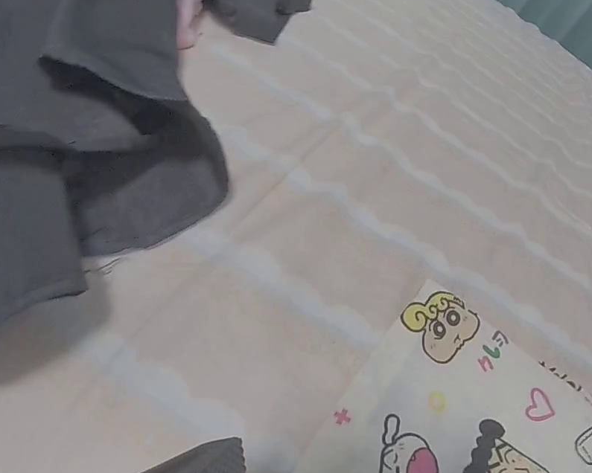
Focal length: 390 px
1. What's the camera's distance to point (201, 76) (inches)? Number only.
12.0
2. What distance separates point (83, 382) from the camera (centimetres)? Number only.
16.4
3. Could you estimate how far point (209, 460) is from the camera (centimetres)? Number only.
8.4
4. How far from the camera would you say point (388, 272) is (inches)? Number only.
9.1
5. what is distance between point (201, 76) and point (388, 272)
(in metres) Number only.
0.212
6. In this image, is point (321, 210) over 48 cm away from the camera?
No
